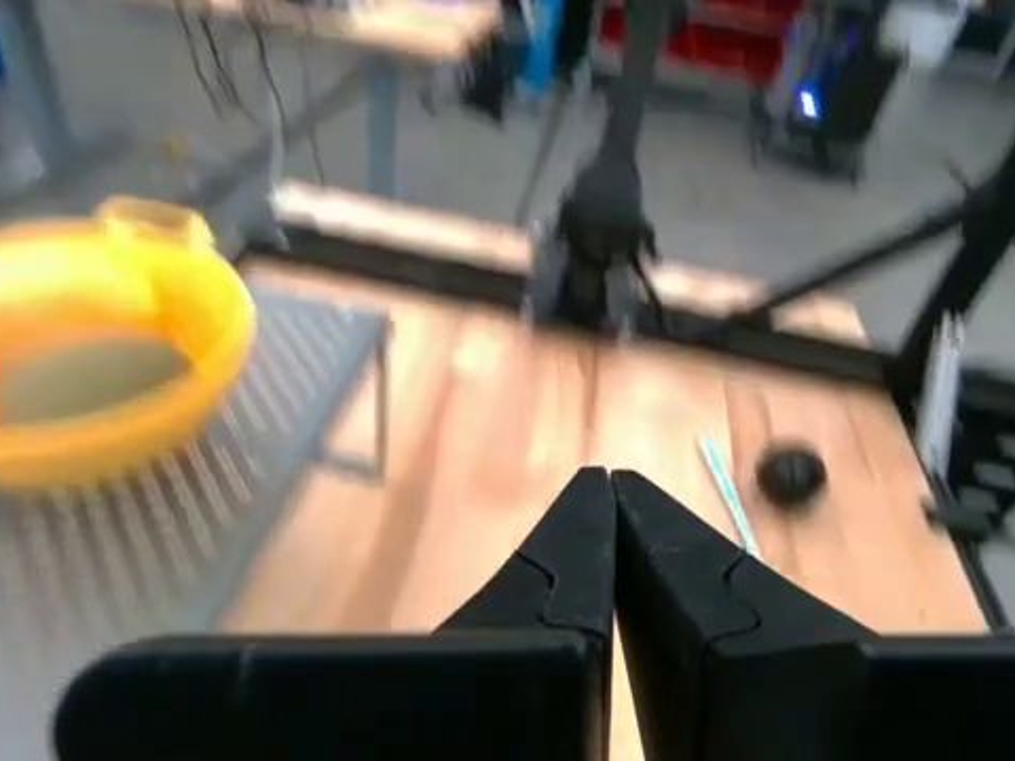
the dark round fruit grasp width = 55 millimetres.
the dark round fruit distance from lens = 573 millimetres.
